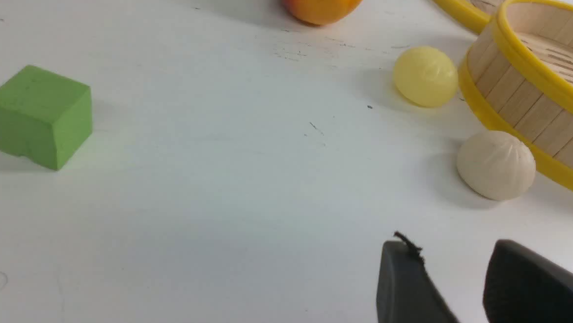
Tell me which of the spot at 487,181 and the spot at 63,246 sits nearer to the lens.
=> spot at 63,246
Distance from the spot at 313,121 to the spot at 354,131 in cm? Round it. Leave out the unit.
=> 3
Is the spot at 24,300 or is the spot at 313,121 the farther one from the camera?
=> spot at 313,121
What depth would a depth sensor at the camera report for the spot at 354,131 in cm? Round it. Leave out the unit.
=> 32
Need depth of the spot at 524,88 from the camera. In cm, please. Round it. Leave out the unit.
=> 35
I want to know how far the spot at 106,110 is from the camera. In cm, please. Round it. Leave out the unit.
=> 26
